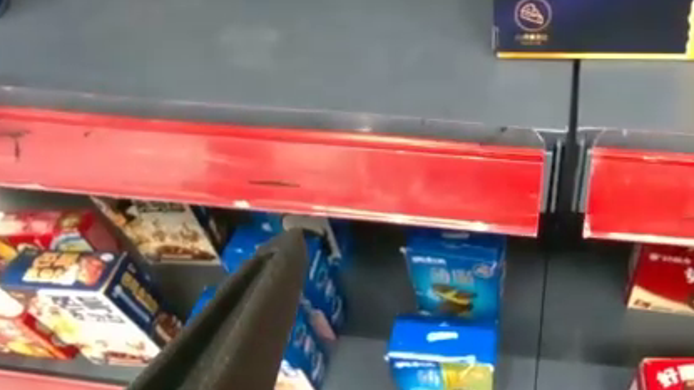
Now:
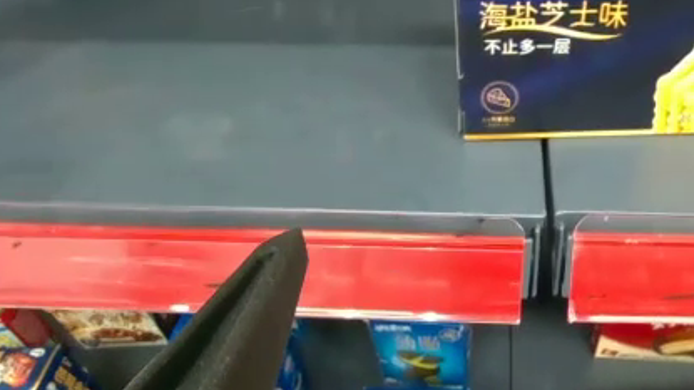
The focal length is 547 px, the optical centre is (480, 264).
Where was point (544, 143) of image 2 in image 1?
[576, 64]
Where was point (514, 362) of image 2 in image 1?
[546, 302]
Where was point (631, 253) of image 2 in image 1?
[649, 171]
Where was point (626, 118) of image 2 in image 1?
[660, 40]
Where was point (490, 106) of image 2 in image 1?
[523, 22]
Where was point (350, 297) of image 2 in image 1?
[377, 200]
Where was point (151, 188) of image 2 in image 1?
[204, 88]
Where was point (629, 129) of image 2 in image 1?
[663, 53]
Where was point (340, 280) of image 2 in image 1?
[368, 183]
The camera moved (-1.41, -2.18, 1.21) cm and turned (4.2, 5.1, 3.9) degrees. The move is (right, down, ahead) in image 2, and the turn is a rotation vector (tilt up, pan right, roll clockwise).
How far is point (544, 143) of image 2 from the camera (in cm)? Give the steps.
In image 1: (576, 64)
Lens distortion: small
Without the rotation = (576, 64) rotated by (-4.2, -5.1, -3.9) degrees = (513, 106)
Disparity in y = 106 - 143 = -37 px
Pixels from centre = 106 - 264 = -158 px
Depth = (focal length × move down - pixels from centre × move ahead) / disparity = (547 × (-2.18) - (-158) × 1.21) / (-37) = (-1192.46 - (-191.18)) / (-37) = -1001.28 / (-37) = 27.1 cm
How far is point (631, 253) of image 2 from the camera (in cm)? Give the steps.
In image 1: (649, 171)
Lens distortion: small
Without the rotation = (649, 171) rotated by (-4.2, -5.1, -3.9) degrees = (590, 204)
Disparity in y = 204 - 253 = -49 px
Pixels from centre = 204 - 264 = -60 px
Depth = (focal length × move down - pixels from centre × move ahead) / disparity = (547 × (-2.18) - (-60) × 1.21) / (-49) = (-1192.46 - (-72.6)) / (-49) = -1119.86 / (-49) = 22.9 cm
